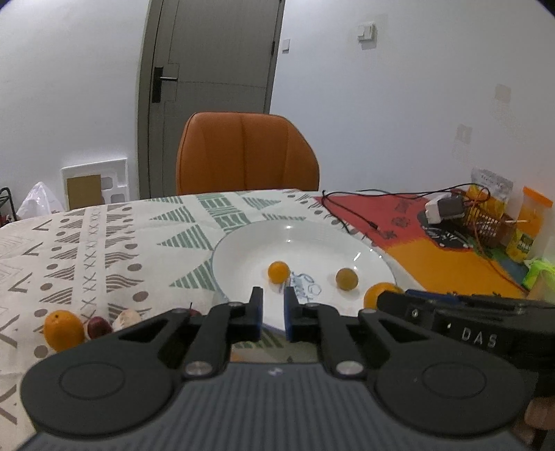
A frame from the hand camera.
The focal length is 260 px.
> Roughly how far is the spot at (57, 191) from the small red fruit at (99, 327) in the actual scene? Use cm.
Best guess: 165.5 centimetres.
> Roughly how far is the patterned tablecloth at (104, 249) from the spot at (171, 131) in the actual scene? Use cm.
Best guess: 138.9 centimetres.
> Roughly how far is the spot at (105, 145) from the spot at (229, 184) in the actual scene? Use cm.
Best guess: 111.7 centimetres.
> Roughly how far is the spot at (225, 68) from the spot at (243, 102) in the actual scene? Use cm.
Best guess: 26.5 centimetres.
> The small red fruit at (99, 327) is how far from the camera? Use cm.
Close to 17.6 centimetres.
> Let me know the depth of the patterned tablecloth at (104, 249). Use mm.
The patterned tablecloth at (104, 249) sits about 293 millimetres away.
